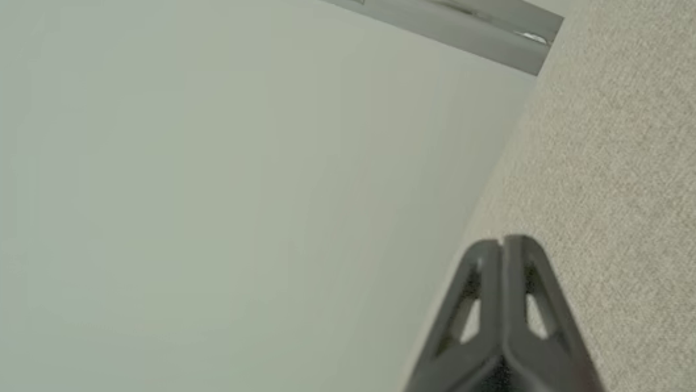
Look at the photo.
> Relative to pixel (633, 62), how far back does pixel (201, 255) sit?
That's about 0.611 meters.
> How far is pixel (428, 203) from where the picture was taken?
Estimated at 0.829 meters.
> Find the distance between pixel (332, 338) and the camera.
Roughly 0.964 meters.
